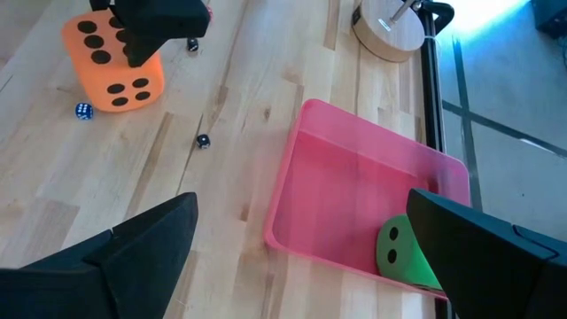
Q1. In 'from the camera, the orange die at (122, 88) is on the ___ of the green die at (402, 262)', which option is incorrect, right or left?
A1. right

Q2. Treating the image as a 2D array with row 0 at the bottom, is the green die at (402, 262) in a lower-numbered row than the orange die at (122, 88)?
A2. yes

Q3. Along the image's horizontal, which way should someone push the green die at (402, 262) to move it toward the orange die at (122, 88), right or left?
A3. left

